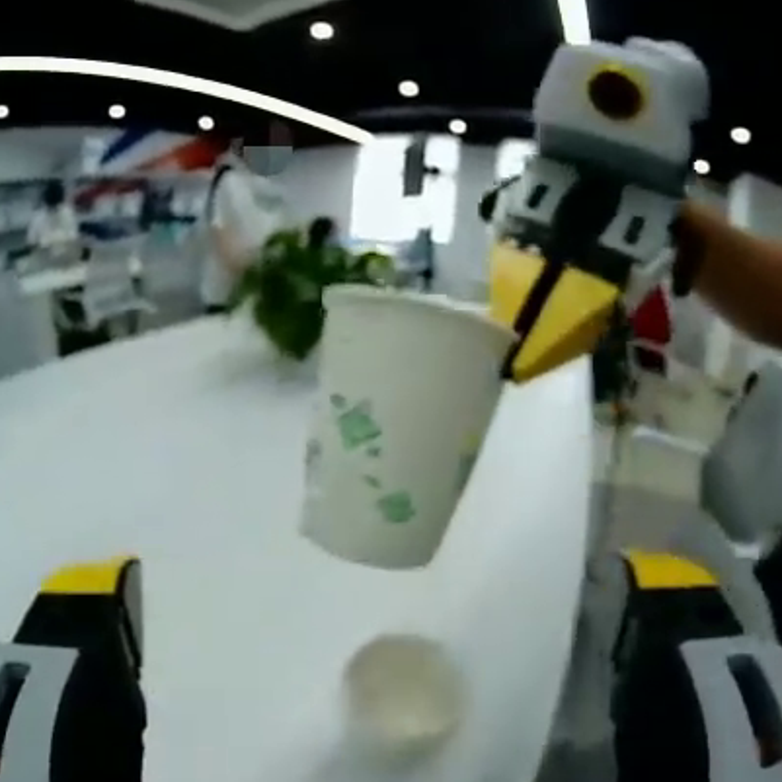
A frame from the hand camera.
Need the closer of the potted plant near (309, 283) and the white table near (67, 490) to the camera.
the white table
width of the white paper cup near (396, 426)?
5.3 centimetres
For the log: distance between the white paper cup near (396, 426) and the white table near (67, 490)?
54.8 centimetres
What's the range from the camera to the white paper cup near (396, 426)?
11.7 centimetres
